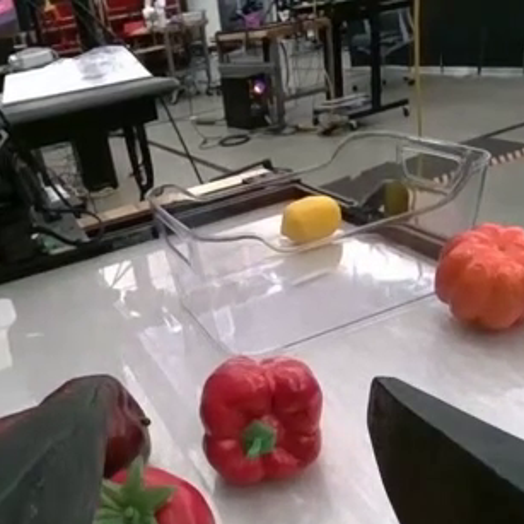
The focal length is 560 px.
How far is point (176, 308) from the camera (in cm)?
53.7
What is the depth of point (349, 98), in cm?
538.8
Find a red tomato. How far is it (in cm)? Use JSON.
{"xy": [156, 519], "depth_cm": 23.5}
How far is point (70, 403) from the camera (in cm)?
9.3
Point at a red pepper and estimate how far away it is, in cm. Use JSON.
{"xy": [262, 395], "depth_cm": 30.0}
